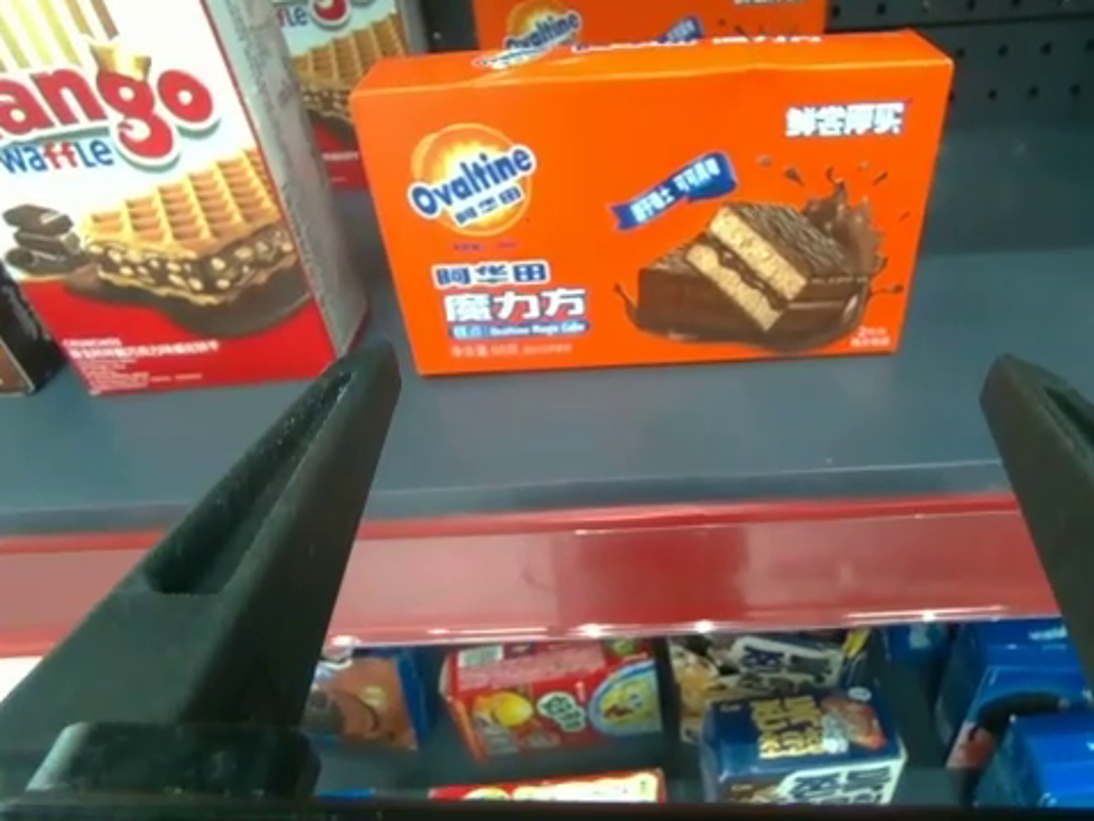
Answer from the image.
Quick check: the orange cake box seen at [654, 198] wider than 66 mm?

yes

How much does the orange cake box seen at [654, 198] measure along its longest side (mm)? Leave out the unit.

172

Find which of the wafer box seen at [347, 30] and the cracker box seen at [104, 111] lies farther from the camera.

wafer box

